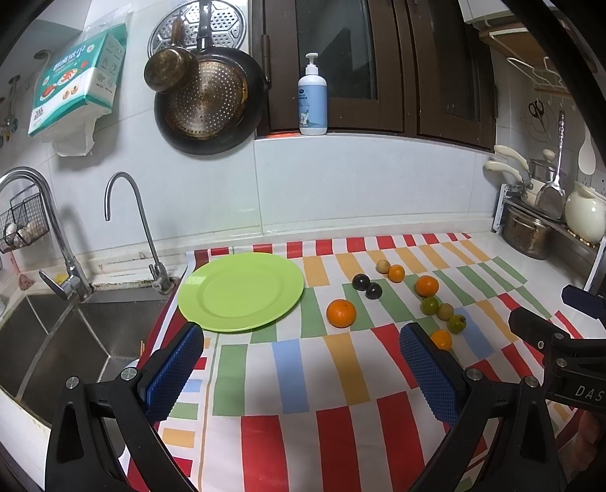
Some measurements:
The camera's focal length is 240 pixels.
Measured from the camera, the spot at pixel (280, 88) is 44.0 centimetres away.
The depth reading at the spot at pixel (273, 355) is 27.6 centimetres.
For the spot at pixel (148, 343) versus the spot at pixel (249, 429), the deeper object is the spot at pixel (148, 343).
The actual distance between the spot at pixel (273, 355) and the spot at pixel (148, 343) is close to 19.7 centimetres.
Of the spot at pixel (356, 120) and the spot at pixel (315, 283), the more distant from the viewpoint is the spot at pixel (356, 120).
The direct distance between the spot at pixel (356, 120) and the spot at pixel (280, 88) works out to 19.0 centimetres.
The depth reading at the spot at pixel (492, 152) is 56.4 centimetres.
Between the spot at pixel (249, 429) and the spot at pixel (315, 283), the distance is 26.9 centimetres.
